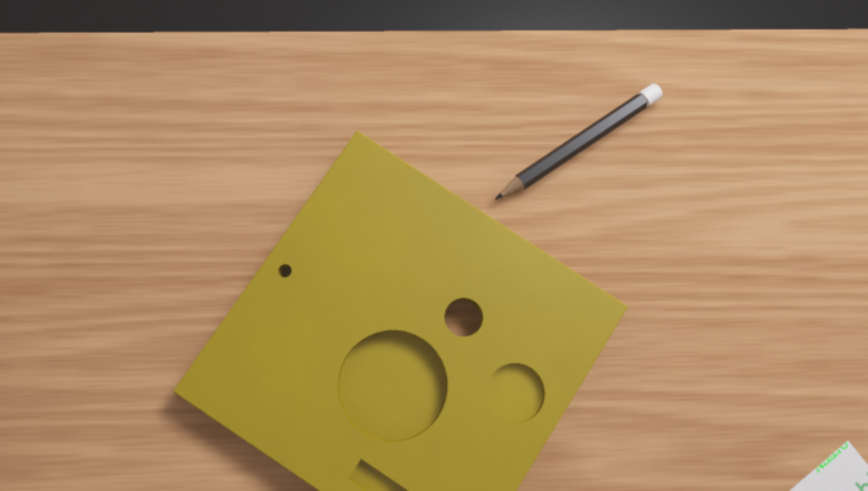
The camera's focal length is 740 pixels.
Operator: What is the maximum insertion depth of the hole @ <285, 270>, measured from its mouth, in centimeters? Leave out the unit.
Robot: 0.9
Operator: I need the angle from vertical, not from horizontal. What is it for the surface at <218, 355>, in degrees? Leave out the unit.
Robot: 90
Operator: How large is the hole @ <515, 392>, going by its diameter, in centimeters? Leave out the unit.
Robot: 2.7
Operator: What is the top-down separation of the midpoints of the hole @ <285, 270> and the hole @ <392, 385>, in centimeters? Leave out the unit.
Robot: 7.3
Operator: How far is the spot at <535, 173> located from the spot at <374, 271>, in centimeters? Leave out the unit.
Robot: 9.3
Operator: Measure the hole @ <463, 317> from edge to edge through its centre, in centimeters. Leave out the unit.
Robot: 1.8
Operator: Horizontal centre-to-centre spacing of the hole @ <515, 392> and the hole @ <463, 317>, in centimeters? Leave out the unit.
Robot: 4.2
